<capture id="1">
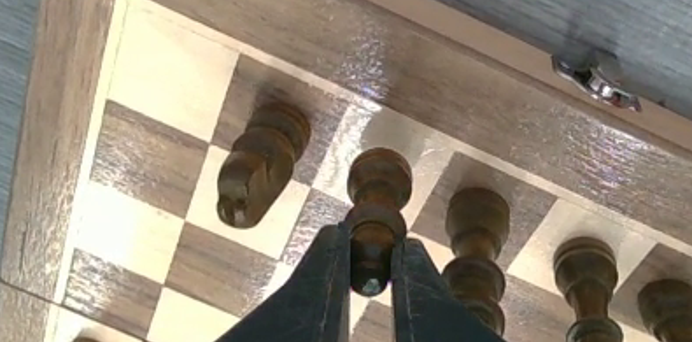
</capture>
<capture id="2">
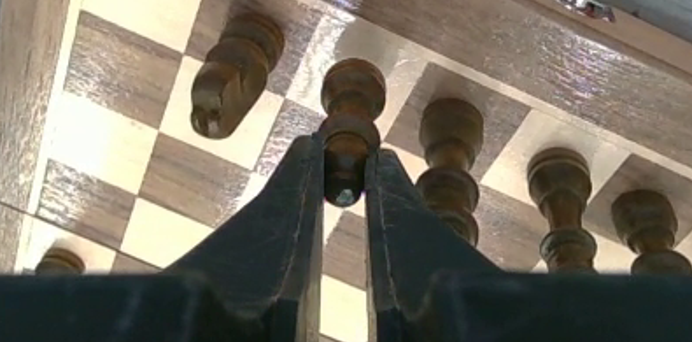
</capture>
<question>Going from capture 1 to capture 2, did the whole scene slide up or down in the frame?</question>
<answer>up</answer>
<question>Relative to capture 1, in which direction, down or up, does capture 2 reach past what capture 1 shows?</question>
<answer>down</answer>
